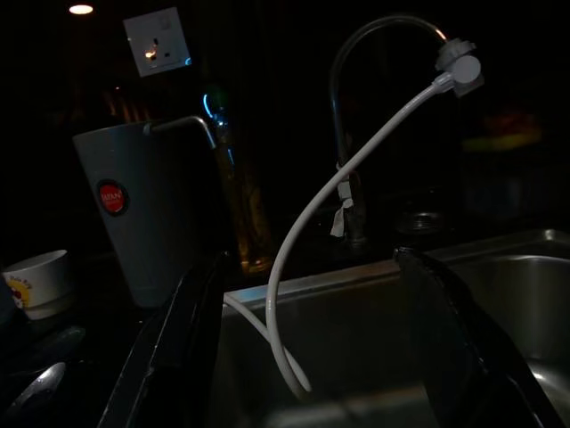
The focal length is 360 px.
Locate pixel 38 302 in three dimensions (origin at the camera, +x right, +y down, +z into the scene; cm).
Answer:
(-34.2, 13.4, 49.8)

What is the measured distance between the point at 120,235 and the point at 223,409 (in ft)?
0.83

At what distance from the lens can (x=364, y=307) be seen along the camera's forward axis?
19.04 inches

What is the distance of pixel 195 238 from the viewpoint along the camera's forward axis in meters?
0.48

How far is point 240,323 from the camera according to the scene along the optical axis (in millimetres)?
476

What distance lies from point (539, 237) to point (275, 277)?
0.37 m

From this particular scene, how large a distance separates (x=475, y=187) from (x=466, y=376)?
1.745 ft

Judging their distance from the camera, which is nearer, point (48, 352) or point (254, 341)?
point (48, 352)

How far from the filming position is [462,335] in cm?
7.1

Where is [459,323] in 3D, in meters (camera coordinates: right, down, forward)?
(0.035, 0.024, 0.073)

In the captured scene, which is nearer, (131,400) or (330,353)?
(131,400)

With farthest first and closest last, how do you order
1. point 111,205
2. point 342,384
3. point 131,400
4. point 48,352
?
point 342,384
point 111,205
point 48,352
point 131,400

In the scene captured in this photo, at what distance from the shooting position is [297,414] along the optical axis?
1.639 feet

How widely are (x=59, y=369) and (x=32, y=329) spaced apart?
0.21 meters

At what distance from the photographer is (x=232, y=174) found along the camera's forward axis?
49.0 centimetres

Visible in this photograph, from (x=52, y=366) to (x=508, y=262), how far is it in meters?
0.52

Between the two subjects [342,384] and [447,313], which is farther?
[342,384]

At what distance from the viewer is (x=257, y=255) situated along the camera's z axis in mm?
529

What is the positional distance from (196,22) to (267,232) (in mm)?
313

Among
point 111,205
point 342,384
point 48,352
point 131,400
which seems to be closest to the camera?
point 131,400

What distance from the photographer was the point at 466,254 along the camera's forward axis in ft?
1.59

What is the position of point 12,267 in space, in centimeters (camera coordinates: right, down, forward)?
(-39.1, 8.9, 51.5)

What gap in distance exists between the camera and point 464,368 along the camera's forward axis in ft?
0.23
